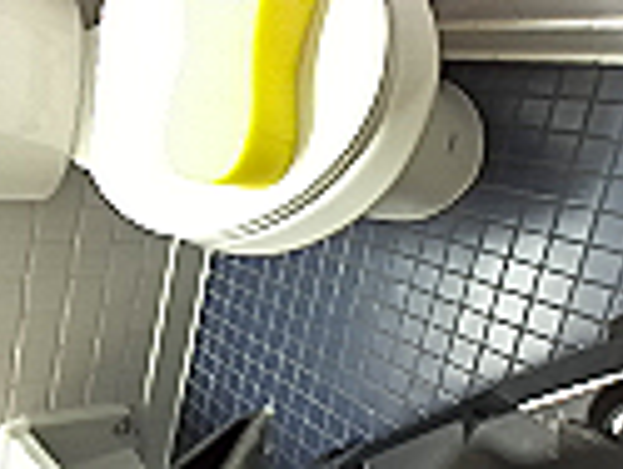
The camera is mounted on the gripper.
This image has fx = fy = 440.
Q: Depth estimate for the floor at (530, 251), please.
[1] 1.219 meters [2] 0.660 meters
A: [2]
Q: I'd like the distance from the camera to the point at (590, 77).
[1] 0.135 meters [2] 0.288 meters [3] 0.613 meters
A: [3]
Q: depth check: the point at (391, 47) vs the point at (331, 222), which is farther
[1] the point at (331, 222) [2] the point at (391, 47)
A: [1]
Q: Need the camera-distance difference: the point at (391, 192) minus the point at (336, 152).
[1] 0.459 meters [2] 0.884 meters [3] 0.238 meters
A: [3]
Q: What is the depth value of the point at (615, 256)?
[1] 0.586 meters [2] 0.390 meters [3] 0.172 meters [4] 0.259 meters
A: [1]
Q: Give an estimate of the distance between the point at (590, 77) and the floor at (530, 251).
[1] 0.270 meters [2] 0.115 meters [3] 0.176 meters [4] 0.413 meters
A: [1]
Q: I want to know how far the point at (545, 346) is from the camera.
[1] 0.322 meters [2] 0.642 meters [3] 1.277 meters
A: [2]
